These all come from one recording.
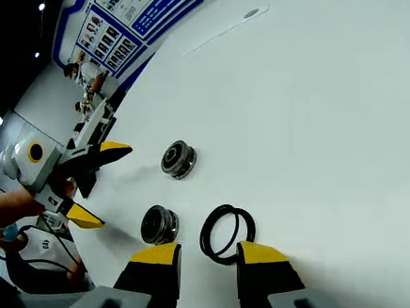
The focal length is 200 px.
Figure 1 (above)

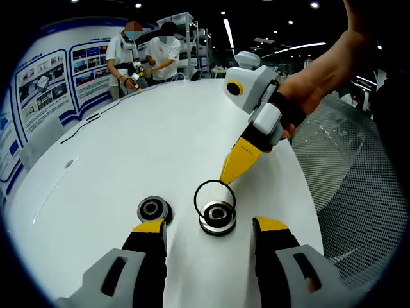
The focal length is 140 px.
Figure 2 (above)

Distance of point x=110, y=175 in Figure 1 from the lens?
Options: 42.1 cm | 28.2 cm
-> 42.1 cm
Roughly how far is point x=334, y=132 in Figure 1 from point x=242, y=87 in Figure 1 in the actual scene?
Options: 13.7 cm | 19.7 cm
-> 13.7 cm
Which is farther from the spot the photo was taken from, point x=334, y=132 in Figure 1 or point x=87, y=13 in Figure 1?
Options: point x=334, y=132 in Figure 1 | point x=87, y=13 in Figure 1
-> point x=87, y=13 in Figure 1
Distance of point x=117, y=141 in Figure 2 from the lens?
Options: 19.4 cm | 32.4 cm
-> 32.4 cm
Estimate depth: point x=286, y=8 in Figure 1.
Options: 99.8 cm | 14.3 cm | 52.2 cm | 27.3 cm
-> 27.3 cm
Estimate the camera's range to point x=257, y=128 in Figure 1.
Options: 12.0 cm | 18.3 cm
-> 18.3 cm
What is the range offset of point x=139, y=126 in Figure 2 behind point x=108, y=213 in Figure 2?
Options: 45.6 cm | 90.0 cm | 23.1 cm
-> 23.1 cm
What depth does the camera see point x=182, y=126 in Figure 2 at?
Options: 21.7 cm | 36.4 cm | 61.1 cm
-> 36.4 cm
